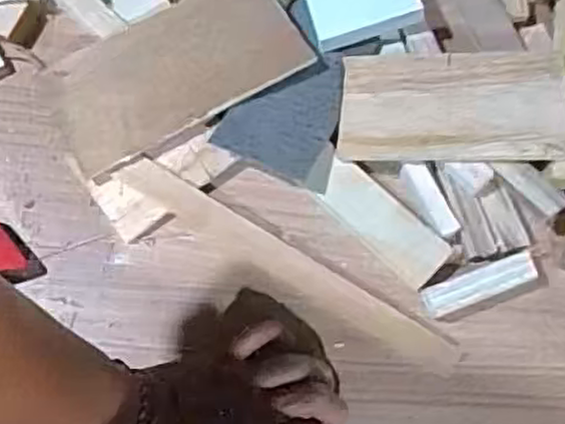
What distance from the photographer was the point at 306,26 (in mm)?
507

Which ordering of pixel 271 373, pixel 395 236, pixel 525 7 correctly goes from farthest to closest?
pixel 525 7
pixel 395 236
pixel 271 373

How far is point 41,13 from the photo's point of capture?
515 millimetres

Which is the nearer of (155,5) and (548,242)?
(548,242)

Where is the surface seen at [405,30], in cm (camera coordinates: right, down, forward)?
(8.6, -12.8, 49.2)

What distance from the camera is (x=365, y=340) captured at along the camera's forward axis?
1.447ft

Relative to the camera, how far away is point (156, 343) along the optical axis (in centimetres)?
43.8

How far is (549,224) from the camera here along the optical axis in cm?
45.7

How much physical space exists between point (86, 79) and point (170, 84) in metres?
0.061

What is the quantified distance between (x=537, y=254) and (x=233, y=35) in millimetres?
250

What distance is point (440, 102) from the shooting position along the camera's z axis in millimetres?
456

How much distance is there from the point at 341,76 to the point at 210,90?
0.090 meters

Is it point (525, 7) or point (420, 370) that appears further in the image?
point (525, 7)

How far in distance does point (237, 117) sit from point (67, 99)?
121 mm

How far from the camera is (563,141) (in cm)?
43.2

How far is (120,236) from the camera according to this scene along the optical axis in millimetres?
460

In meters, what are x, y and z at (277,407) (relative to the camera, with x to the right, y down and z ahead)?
(-0.003, 0.109, 0.388)

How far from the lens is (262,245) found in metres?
0.459

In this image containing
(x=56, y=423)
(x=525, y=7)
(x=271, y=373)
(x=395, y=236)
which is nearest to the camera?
(x=56, y=423)

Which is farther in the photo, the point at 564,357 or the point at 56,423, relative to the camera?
the point at 564,357

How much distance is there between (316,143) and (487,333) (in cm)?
16.3

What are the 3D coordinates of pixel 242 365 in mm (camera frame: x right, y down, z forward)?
(-23, 90, 410)

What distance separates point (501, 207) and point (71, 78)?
30.4 cm
